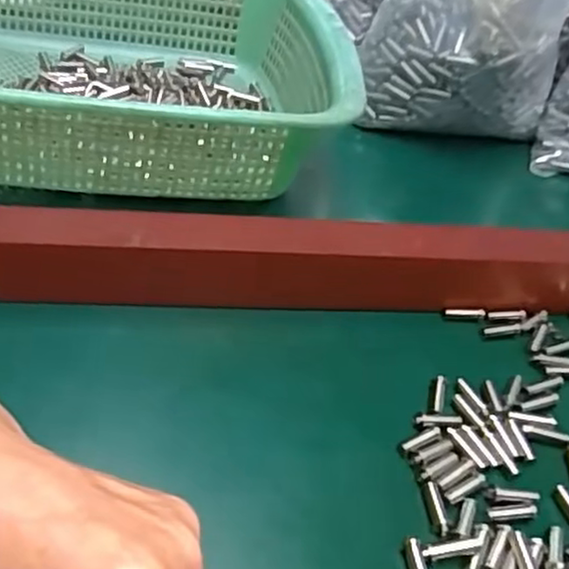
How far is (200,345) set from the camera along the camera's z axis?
32.7cm

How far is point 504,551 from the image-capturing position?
0.269 meters

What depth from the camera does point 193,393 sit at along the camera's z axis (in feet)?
1.000

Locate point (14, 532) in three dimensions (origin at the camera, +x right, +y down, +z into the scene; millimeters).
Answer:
(-69, 63, 171)

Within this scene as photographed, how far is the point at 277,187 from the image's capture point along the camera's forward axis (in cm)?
40.2

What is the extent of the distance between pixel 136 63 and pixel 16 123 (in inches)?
7.53

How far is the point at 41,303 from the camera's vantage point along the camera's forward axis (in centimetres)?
32.0

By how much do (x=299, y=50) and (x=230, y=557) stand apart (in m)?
0.332

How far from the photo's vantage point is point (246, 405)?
307 mm

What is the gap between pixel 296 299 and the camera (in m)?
0.347

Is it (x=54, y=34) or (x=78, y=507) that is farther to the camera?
(x=54, y=34)

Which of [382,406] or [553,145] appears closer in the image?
[382,406]

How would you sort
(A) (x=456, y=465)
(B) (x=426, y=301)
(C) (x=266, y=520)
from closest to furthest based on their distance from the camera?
(C) (x=266, y=520) → (A) (x=456, y=465) → (B) (x=426, y=301)

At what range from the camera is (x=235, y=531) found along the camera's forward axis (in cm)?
26.1

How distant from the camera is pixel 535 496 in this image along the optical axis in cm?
29.1

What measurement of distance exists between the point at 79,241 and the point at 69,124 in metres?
0.067

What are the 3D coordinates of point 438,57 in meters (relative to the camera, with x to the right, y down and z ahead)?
(0.099, -0.148, 0.459)

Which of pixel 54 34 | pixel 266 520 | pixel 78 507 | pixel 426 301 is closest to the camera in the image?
pixel 78 507

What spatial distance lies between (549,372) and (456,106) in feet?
0.686

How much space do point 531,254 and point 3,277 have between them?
0.256 metres

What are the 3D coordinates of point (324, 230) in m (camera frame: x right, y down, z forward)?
(0.018, -0.026, 0.339)

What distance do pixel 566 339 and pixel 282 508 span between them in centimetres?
18.1

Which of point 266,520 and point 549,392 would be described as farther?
point 549,392
